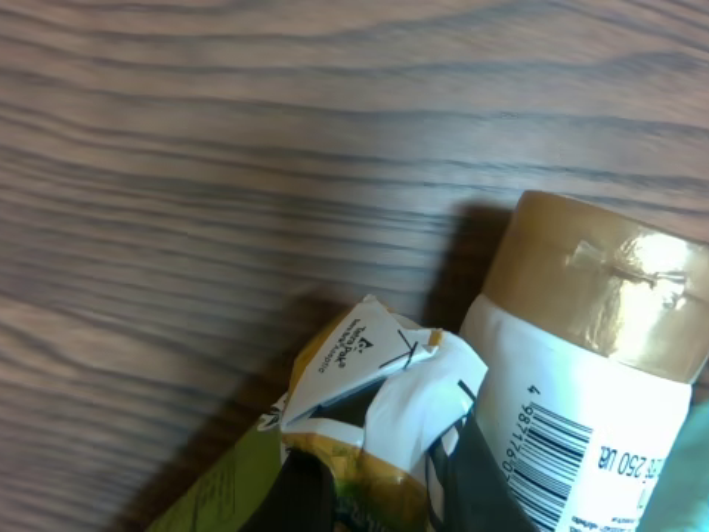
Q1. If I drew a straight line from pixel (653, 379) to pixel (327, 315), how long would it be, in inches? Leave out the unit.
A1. 3.2

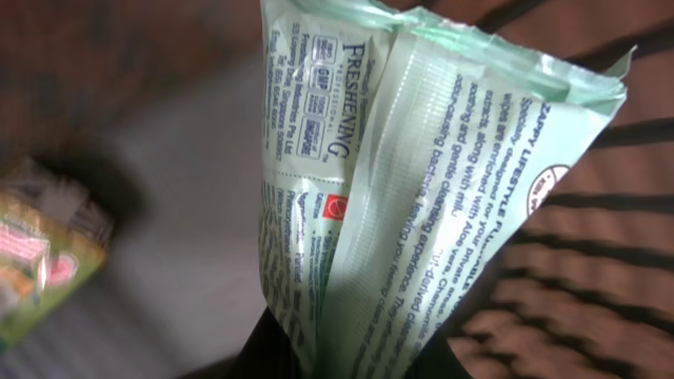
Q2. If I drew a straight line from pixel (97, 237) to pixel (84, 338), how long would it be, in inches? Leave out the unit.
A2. 3.0

